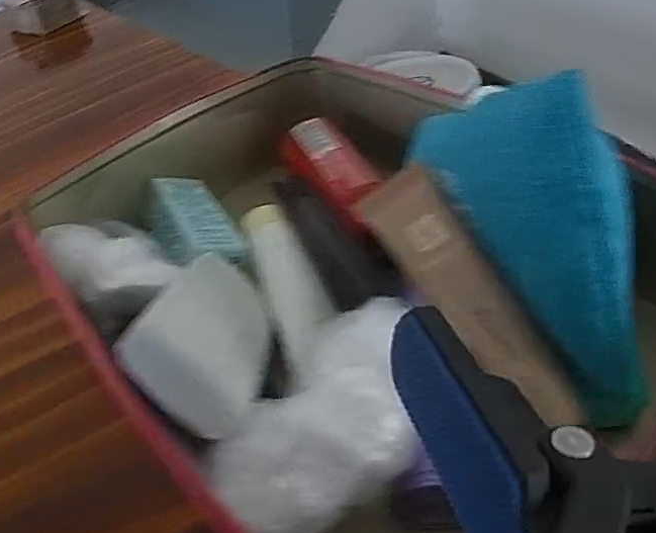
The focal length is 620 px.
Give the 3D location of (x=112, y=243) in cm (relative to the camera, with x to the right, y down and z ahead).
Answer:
(-8.8, -0.8, 24.6)

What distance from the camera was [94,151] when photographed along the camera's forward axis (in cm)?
39.3

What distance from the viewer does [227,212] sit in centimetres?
31.6

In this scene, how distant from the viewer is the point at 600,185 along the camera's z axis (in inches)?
6.03

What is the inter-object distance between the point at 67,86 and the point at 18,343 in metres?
0.307

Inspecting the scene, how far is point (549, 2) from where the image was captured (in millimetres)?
1132

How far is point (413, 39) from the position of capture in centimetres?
148.3

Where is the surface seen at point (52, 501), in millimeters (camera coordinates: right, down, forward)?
(-94, 90, 202)

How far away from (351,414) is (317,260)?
9.3 centimetres

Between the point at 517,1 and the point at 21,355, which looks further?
the point at 517,1

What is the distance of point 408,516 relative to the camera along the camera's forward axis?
174 millimetres

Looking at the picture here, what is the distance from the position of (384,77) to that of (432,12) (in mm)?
1300

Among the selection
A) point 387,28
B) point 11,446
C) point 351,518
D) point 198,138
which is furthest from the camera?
point 387,28

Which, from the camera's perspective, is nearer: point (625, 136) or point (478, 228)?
point (478, 228)

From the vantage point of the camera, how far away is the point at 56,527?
0.635 ft

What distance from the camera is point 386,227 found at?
209 millimetres

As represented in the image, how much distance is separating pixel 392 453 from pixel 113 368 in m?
0.083

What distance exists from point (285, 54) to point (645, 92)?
0.807m

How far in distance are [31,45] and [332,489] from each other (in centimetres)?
63.2

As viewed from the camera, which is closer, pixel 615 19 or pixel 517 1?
pixel 615 19

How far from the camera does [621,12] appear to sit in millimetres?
999

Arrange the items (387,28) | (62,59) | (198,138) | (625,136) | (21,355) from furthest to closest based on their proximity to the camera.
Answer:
(387,28) → (625,136) → (62,59) → (198,138) → (21,355)

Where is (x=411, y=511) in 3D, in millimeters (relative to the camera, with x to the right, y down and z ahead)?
(27, 71, 171)
